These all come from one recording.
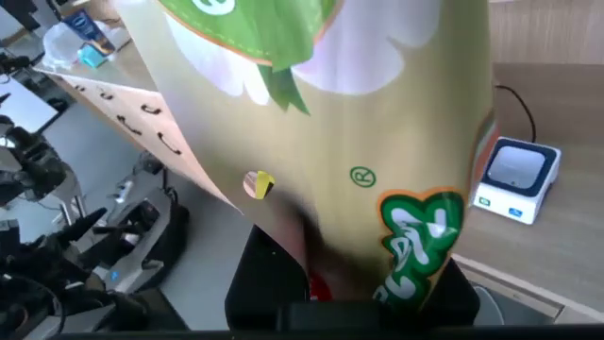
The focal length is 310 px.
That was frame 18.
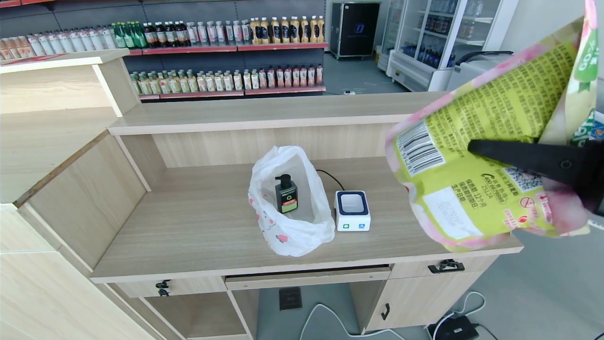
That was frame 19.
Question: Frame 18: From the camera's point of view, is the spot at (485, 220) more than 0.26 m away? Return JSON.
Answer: {"result": true}

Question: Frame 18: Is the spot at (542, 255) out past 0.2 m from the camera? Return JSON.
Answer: {"result": true}

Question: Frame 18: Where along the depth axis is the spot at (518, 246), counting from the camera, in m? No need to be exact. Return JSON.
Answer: {"result_m": 0.47}

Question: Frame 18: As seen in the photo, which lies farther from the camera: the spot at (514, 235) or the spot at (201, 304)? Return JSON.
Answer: {"result": "spot at (201, 304)"}

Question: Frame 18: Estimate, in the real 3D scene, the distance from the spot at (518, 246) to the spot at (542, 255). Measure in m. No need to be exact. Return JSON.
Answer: {"result_m": 0.03}

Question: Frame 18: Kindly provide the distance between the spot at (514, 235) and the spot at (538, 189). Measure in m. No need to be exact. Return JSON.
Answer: {"result_m": 0.08}

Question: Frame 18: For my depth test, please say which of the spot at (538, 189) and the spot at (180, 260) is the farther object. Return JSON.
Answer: {"result": "spot at (180, 260)"}

